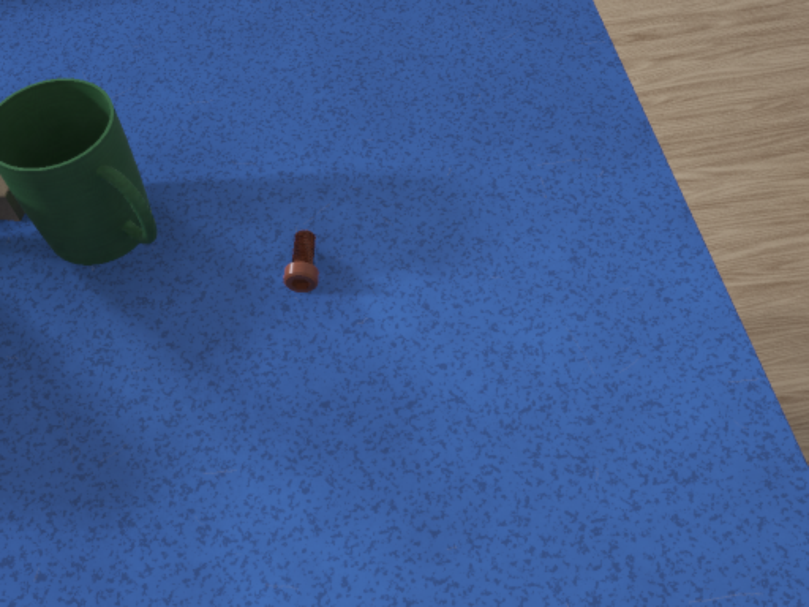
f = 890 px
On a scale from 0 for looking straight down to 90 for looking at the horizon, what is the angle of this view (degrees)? 35
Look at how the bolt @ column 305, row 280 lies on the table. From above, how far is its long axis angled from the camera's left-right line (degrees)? 89
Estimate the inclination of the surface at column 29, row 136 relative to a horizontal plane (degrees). 89
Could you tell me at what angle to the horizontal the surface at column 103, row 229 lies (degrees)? 87
